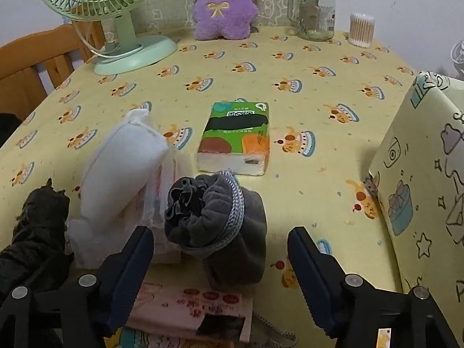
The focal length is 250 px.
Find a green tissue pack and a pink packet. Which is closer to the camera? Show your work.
Green tissue pack: at (236, 138), depth: about 19.1 cm
Pink packet: at (190, 305), depth: about 10.4 cm
Depths: 10.4 < 19.1
Closer to the camera: pink packet
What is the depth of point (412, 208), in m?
0.11
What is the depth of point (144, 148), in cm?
14.4
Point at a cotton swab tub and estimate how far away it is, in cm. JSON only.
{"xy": [361, 29], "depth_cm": 39.7}
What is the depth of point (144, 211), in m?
0.14
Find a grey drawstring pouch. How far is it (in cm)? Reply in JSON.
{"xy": [218, 216], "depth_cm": 10.5}
